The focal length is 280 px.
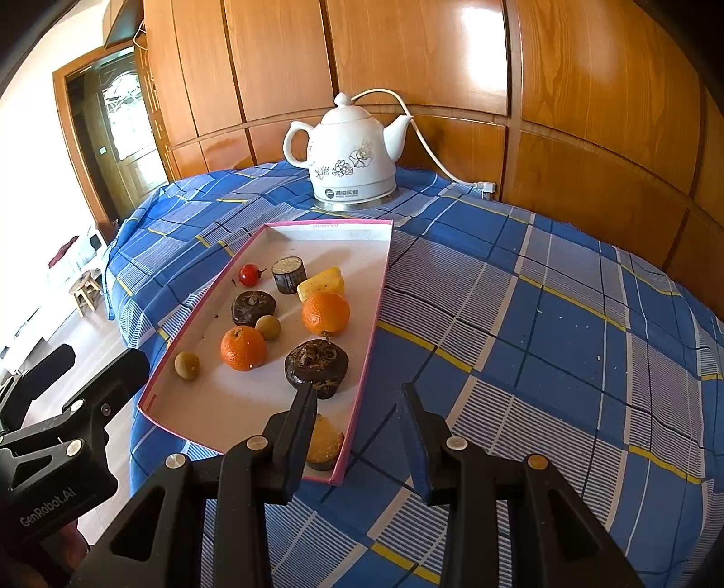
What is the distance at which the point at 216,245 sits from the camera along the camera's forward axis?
372 mm

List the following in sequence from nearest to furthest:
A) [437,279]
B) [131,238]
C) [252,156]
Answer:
[437,279] < [131,238] < [252,156]

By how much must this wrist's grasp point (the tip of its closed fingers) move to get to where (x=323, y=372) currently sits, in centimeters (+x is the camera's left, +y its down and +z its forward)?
(2.4, 0.3, 6.2)

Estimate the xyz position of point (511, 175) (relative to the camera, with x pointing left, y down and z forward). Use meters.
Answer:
(-0.284, -0.258, 0.406)

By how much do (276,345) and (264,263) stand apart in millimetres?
141

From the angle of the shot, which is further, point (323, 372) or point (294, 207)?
point (294, 207)

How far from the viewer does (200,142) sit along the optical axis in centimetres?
84.8

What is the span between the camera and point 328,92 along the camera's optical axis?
0.480 metres

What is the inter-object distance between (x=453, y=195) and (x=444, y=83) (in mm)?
221

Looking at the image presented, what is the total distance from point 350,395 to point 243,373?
3.86 inches

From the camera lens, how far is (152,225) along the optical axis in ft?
1.926

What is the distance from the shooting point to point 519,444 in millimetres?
163

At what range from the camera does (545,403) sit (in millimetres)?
182

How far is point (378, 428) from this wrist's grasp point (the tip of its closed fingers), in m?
0.074

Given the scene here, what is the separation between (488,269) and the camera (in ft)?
0.979

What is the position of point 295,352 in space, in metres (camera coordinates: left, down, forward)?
(0.047, 0.028, 0.207)

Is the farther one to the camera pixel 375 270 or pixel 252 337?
pixel 375 270

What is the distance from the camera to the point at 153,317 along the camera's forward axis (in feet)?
0.931

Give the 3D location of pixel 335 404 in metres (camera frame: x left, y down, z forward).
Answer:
(0.016, 0.066, 0.199)

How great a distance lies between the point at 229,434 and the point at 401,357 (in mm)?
154

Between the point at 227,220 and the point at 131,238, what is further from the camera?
the point at 131,238

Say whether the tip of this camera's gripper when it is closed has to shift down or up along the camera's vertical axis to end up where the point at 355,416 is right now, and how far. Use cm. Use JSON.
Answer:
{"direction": "down", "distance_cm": 2.9}

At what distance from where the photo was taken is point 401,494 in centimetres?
15.2

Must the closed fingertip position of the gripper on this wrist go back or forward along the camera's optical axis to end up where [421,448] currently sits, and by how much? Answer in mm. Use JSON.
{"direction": "back", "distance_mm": 54}

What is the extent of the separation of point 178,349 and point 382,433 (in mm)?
203

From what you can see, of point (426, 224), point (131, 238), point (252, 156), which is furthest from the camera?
point (252, 156)

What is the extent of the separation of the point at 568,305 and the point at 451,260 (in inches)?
6.01
